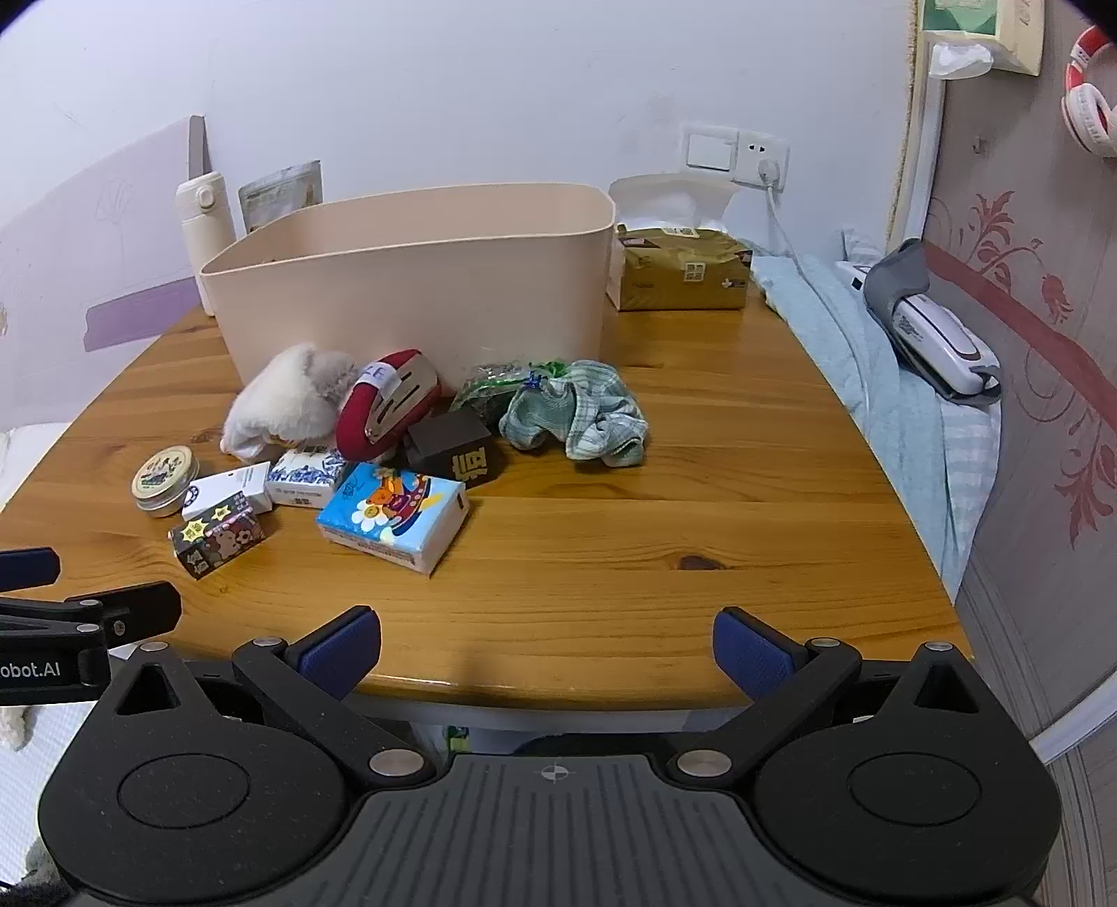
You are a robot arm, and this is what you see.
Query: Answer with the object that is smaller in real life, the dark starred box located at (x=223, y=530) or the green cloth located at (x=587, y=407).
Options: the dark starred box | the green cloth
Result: the dark starred box
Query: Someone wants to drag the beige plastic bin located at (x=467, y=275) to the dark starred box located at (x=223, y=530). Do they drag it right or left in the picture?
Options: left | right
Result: left
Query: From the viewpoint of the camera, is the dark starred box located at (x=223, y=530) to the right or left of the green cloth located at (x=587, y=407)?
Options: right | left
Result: left
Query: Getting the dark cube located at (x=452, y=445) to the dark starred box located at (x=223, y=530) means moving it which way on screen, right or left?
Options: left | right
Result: left
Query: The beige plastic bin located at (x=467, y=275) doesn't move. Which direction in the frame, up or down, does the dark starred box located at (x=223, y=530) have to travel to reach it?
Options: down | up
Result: up
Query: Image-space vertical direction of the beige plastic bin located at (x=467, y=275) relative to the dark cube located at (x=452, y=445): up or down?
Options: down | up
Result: up
